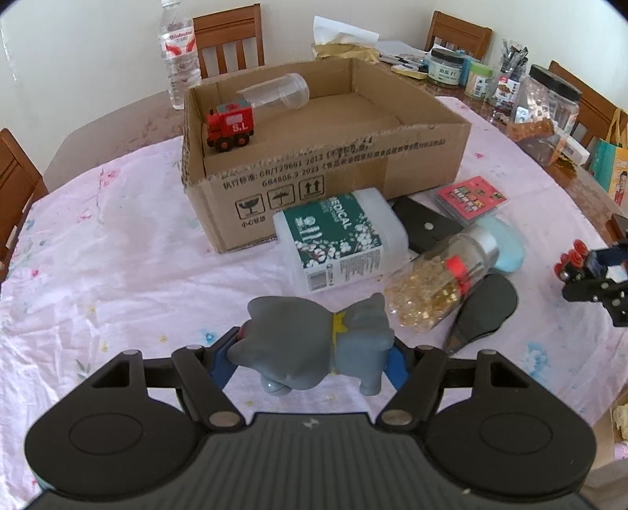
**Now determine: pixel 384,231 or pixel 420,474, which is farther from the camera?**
Pixel 384,231

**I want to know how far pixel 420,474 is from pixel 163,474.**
1.9 in

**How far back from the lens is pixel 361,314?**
4.9 in

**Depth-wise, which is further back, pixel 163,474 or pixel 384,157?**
Pixel 384,157

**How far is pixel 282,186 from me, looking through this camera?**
8.0 in

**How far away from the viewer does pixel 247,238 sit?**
9.0 in

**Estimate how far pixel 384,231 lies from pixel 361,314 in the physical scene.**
3.3 in

